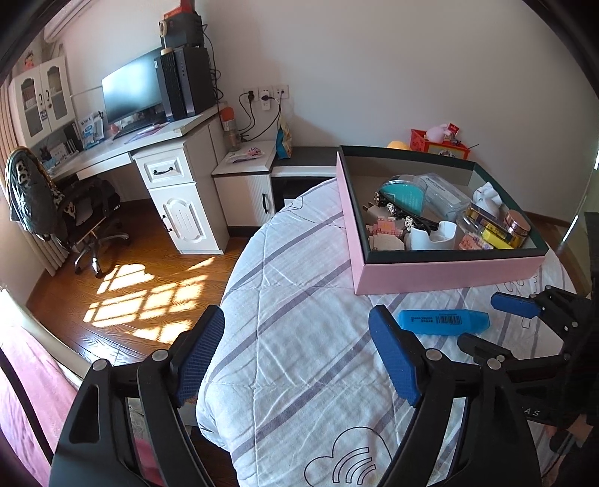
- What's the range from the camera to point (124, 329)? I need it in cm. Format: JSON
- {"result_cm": 91.7}
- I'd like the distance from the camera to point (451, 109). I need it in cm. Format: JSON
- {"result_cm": 100.0}
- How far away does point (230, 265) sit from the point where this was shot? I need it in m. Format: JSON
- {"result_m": 1.216}
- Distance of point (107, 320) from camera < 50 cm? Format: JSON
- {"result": false}
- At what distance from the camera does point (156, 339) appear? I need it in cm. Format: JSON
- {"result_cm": 89.5}
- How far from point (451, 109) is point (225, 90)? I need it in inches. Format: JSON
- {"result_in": 54.5}
